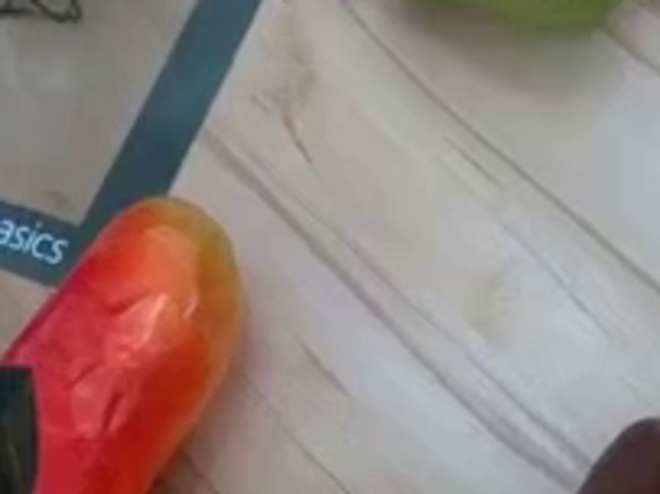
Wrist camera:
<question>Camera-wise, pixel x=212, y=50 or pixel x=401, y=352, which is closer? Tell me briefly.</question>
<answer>Closer: pixel x=401, y=352</answer>
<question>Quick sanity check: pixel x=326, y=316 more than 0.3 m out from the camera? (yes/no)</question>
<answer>yes</answer>
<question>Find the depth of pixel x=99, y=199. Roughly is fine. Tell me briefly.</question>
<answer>Looks like 0.39 m.</answer>
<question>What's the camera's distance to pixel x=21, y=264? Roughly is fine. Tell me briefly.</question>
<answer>About 0.38 m from the camera.</answer>
